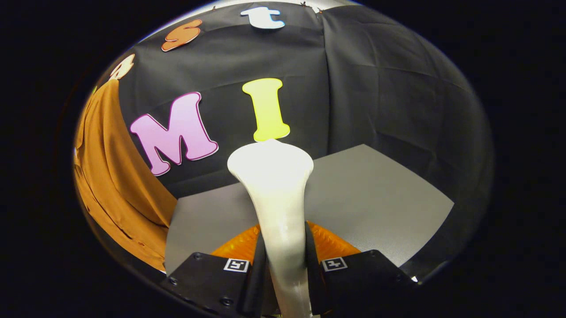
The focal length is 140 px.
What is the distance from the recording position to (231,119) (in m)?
0.56

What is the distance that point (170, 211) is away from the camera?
225 millimetres

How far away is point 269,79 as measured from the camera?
0.53 meters

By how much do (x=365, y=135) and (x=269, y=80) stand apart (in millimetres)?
573

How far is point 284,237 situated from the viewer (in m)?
0.10

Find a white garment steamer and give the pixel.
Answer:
(274, 190)

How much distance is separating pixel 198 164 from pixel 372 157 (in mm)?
687

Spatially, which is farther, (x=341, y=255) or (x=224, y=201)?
(x=224, y=201)

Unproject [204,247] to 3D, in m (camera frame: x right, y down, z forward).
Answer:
(-0.133, 0.154, 0.169)

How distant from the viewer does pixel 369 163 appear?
0.31 meters

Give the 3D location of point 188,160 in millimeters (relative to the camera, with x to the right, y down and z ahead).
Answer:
(-450, -27, 557)

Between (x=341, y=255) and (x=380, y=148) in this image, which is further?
(x=380, y=148)

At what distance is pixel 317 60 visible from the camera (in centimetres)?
54.8

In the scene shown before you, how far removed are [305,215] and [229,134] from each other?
52.8 centimetres

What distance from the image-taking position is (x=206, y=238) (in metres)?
0.19

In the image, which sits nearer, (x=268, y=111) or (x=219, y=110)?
(x=219, y=110)

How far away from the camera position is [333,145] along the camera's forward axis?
861 mm

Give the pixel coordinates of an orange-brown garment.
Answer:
(112,176)

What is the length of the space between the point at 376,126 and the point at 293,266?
2.472 feet
